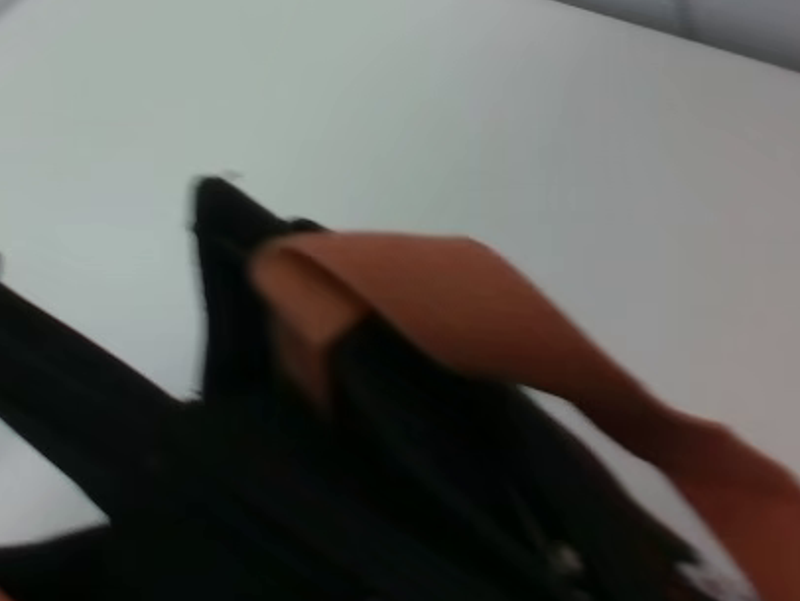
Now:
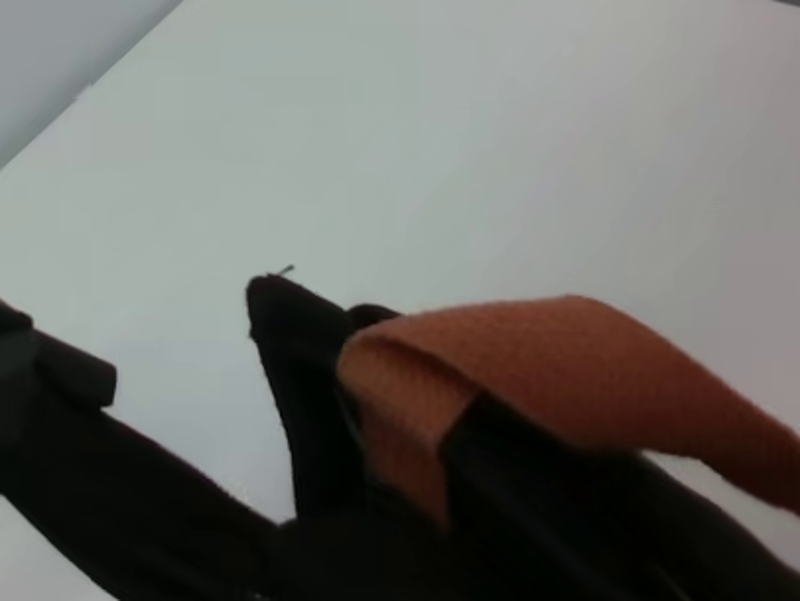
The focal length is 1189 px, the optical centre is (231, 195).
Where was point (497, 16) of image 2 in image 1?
[328, 9]
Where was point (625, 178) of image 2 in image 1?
[431, 155]
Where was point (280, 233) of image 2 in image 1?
[124, 202]
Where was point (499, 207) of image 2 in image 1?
[322, 180]
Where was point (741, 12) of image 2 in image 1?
[536, 13]
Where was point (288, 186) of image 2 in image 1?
[133, 159]
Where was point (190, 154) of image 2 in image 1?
[41, 128]
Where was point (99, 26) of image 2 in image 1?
out of view
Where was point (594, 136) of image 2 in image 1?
[406, 118]
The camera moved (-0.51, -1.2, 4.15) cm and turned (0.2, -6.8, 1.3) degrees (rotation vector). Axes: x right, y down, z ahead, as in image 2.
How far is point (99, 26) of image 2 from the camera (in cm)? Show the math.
Match in image 1: out of view, so can't triangulate
Estimated depth ≈ 76.5 cm
